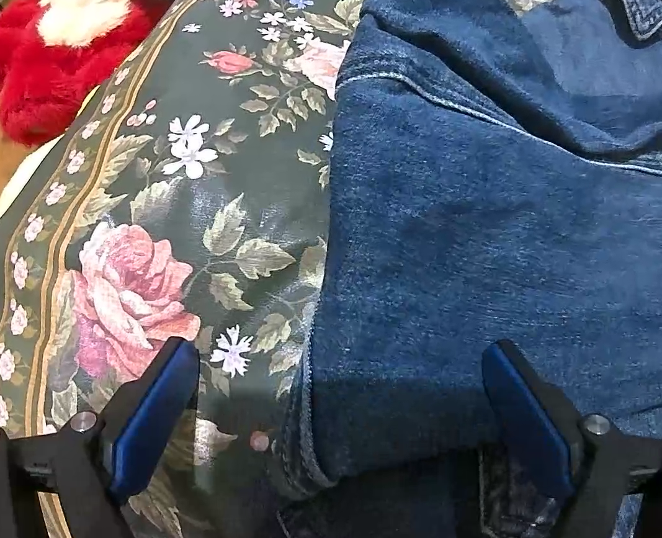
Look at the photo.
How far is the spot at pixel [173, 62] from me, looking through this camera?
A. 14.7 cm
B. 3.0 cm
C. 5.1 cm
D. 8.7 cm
A
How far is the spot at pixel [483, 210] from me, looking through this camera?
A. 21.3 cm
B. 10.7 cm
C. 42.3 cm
B
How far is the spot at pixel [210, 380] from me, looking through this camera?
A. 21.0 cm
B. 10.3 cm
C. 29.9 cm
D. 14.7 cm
B
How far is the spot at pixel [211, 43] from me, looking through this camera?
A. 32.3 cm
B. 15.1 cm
B
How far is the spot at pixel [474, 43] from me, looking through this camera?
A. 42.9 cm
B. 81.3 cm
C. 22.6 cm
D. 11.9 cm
D
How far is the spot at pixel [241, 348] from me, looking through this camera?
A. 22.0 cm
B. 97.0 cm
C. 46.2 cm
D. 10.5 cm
D
